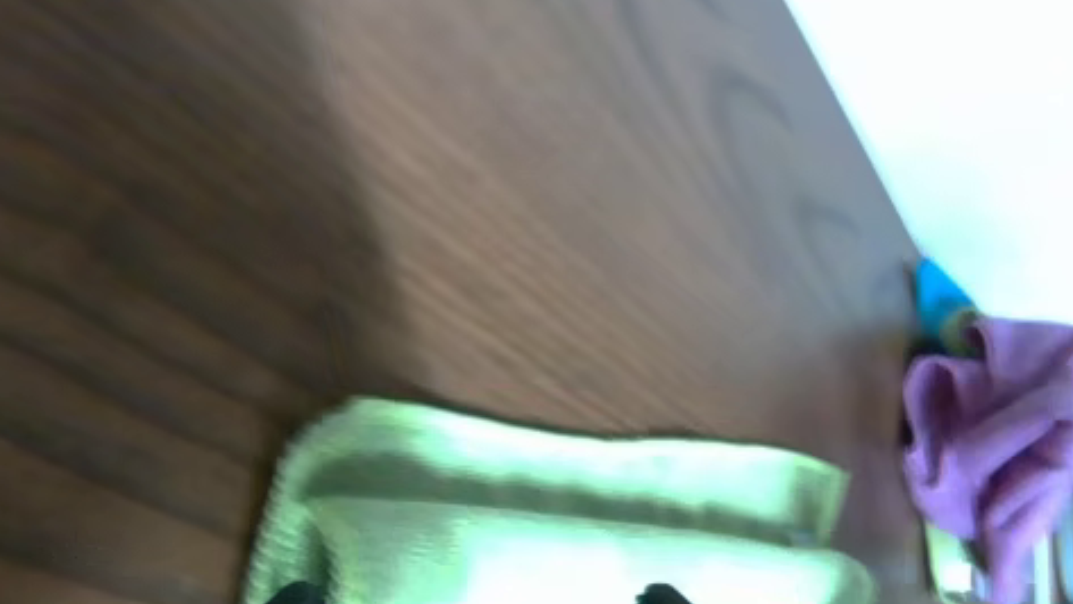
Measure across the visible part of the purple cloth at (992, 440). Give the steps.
Actual size ≈ 17.3 cm
Opposite edges: (983, 558), (1002, 320)
Size in the image = √((1002 - 983)² + (558 - 320)²) = 239 px
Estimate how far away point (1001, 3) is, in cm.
39.8
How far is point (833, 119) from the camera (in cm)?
43.3
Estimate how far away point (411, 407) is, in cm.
17.1
